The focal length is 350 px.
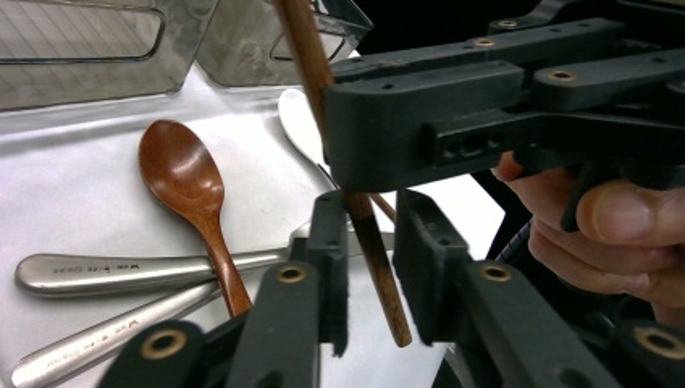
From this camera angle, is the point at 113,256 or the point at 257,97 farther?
the point at 257,97

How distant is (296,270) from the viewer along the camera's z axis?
0.233 ft

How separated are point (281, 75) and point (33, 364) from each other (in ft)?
0.813

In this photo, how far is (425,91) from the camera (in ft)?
0.225

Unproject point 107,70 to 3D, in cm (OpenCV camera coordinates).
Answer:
(-12.2, -6.4, 18.0)

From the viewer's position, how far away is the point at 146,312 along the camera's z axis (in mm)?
148

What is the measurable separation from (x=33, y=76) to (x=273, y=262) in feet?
0.458

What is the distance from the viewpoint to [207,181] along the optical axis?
19.1cm

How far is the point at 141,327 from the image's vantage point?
0.145 m

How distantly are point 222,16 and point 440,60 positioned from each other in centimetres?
20.1

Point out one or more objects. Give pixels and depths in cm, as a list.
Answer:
- white spoon (298, 122): 28.0 cm
- wooden spoon (173, 170): 18.1 cm

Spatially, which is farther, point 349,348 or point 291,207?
point 291,207

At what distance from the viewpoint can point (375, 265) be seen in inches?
3.89

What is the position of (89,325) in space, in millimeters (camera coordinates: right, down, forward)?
(-99, 52, 137)

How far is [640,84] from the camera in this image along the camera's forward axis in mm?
74

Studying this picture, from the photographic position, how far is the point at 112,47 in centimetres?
17.2

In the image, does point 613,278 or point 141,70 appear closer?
point 613,278

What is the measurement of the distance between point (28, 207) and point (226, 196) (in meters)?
0.091
